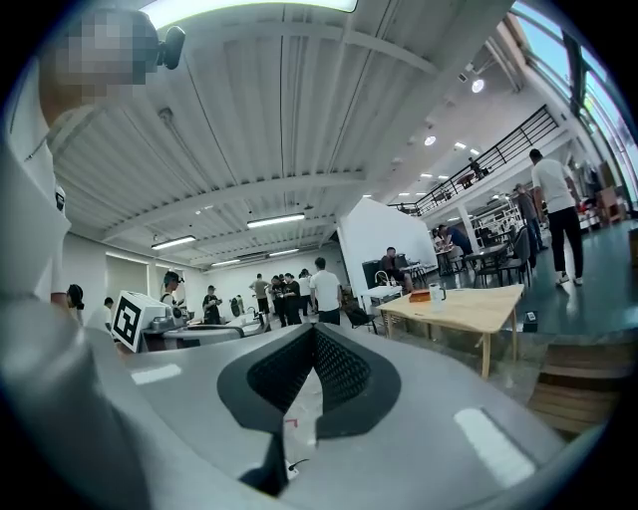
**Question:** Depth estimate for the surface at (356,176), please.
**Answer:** About 241.1 cm.

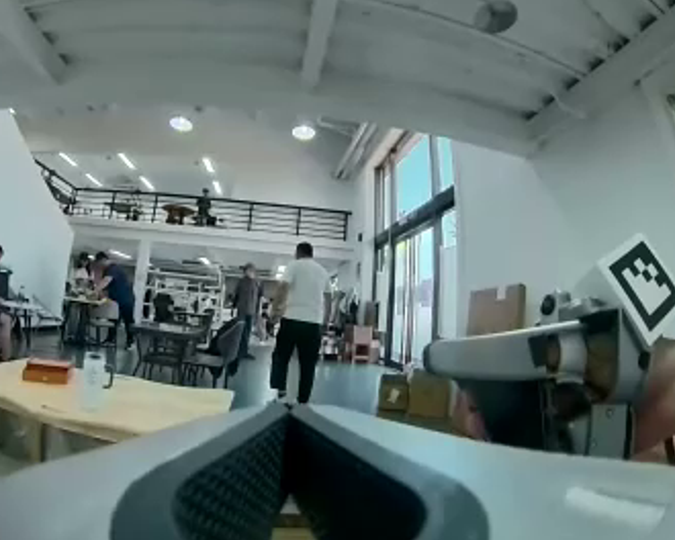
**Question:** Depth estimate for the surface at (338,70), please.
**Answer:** About 191.0 cm.

